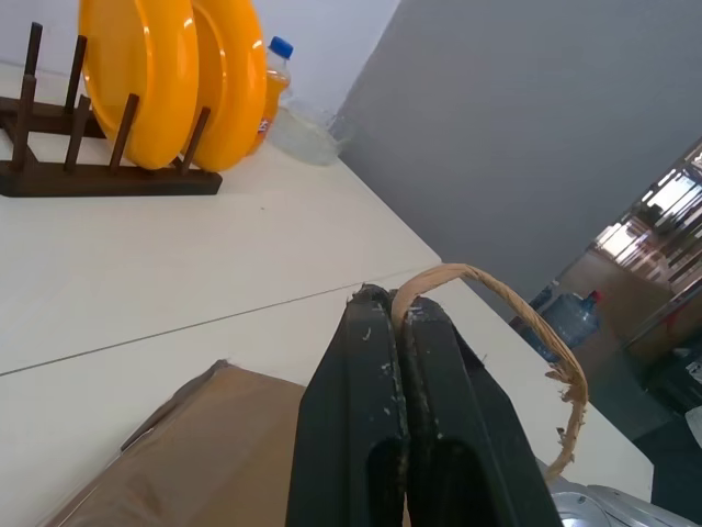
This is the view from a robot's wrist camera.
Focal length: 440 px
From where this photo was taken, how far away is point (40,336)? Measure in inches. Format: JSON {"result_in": 10.3}
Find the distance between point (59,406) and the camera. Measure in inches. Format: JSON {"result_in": 9.3}
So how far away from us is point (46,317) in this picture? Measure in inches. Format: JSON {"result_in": 10.7}
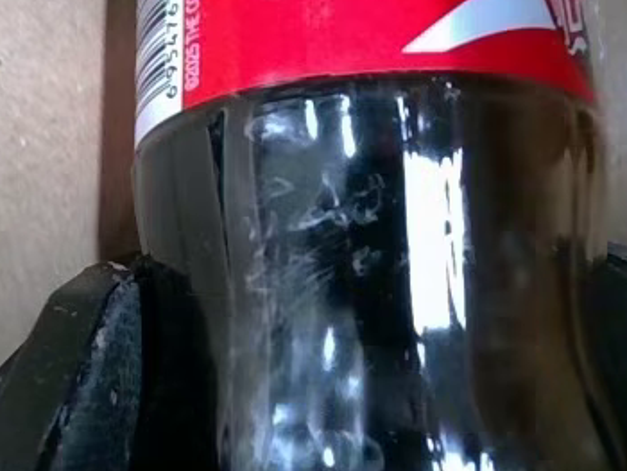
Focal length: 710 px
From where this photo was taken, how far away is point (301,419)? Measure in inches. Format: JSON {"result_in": 2.9}
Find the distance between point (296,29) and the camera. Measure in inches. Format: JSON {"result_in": 3.2}
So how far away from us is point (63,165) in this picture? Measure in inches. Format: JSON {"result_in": 4.1}
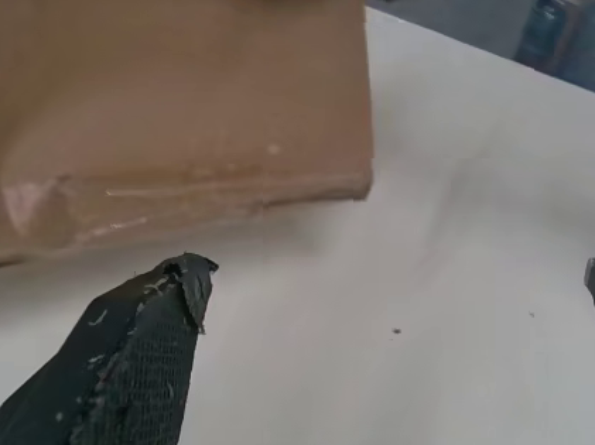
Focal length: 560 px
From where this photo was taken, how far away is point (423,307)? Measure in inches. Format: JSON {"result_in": 11.4}
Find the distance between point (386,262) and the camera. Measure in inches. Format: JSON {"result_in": 12.2}
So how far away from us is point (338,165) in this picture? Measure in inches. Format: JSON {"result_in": 9.3}
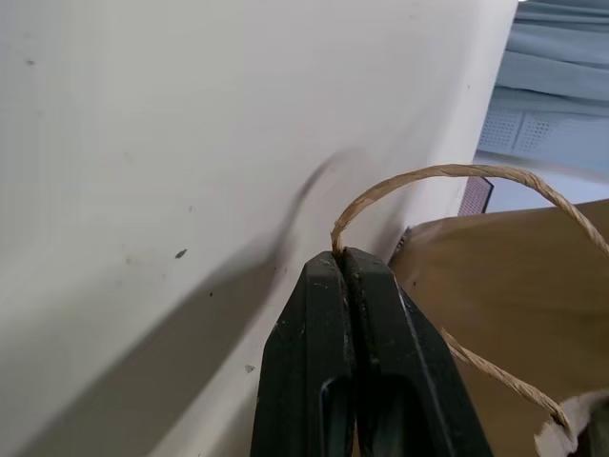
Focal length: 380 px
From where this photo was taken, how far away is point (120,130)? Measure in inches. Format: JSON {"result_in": 2.2}
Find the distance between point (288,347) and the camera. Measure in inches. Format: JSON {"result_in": 2.5}
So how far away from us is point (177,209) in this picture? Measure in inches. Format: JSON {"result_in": 2.7}
